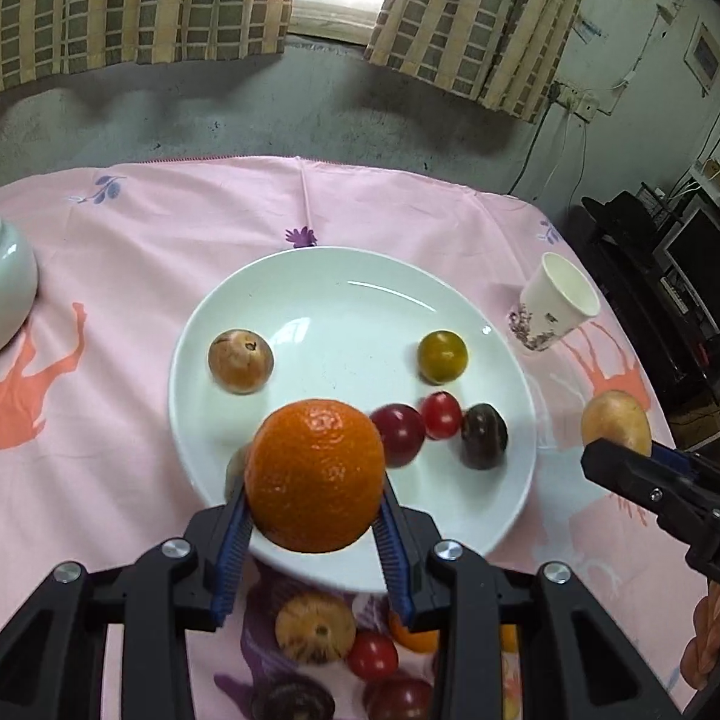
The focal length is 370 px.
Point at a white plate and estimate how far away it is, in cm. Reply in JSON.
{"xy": [346, 284], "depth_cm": 29.4}
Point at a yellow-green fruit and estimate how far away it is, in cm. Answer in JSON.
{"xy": [443, 356], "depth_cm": 25.0}
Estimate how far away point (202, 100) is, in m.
0.620
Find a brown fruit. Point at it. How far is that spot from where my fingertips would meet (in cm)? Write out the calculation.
Where the fingertips would meet: at (310, 482), depth ≈ 13.1 cm
Brown fruit: at (241, 360), depth ≈ 22.0 cm
Forward = object depth - fingertip depth = 22.0 - 13.1 = 8.9 cm
Right of the fingertips ≈ -4.1 cm
Down from the fingertips ≈ -5.0 cm
Distance = sqrt(forward^2 + right^2 + down^2) = sqrt(8.9^2 + (-4.1)^2 + (-5.0)^2) = 11.0 cm
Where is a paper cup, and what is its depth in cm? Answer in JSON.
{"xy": [556, 299], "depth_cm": 25.2}
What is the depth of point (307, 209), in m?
0.344
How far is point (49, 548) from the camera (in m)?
0.168
